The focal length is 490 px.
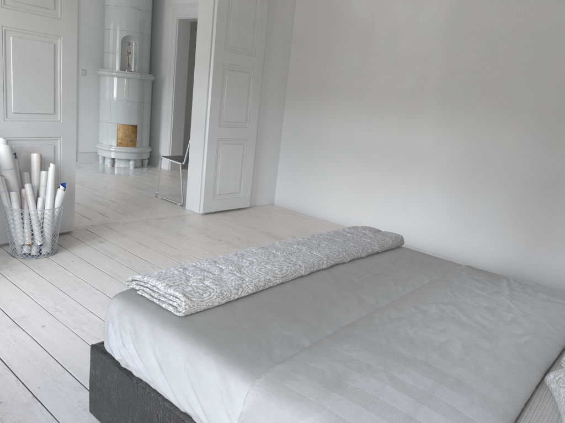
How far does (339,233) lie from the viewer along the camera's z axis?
8.19 ft

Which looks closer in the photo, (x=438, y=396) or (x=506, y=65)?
(x=438, y=396)

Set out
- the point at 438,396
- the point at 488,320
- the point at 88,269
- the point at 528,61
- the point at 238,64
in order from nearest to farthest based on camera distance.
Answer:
the point at 438,396, the point at 488,320, the point at 88,269, the point at 528,61, the point at 238,64

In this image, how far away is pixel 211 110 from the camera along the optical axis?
4677 mm

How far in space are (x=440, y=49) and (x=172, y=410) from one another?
388 cm

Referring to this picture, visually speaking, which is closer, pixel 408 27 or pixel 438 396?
pixel 438 396

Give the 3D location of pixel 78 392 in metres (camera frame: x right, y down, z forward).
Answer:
(-0.82, 0.74, 1.97)

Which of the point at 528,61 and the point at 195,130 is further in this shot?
the point at 195,130

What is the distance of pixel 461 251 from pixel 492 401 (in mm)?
3346

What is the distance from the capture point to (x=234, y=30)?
4657 millimetres

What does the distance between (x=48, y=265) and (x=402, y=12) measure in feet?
12.0

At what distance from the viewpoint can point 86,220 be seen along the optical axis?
4.32 m

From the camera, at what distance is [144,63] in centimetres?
685

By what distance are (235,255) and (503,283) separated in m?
1.10

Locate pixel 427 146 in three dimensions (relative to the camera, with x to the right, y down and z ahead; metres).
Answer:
(1.33, -0.58, 4.46)

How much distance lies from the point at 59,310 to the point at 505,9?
3.90m

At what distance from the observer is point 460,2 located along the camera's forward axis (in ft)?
13.6

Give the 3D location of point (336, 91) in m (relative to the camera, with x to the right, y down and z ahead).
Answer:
(0.56, -1.23, 5.05)

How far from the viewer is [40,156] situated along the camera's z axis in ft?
11.3

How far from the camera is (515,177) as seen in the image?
400 cm

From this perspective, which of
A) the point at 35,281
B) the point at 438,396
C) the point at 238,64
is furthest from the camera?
the point at 238,64

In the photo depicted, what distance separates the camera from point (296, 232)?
15.3 ft

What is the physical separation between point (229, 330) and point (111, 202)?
3895 millimetres
